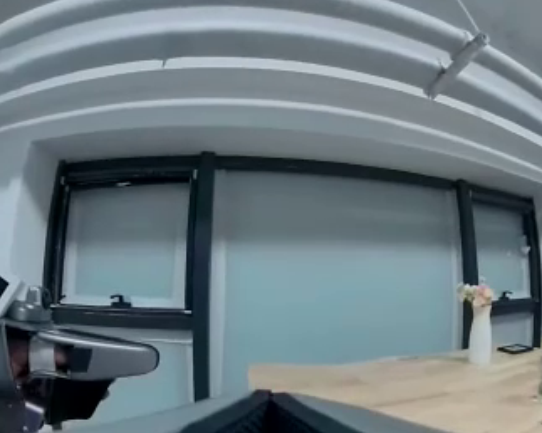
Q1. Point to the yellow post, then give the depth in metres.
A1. I can't see the yellow post here.

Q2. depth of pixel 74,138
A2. It's 1.162 m away.

